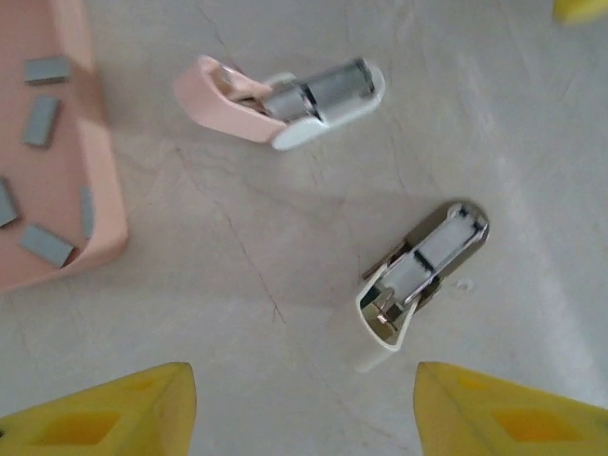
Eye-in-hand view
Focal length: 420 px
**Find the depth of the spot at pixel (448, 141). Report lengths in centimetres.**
approximately 21.6 centimetres

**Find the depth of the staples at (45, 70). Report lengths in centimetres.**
approximately 22.5 centimetres

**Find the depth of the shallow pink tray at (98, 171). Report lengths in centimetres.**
approximately 19.2 centimetres

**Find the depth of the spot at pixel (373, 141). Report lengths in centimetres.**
approximately 21.8 centimetres

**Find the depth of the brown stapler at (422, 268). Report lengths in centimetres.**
approximately 19.1 centimetres

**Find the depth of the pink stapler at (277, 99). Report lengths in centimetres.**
approximately 20.1 centimetres

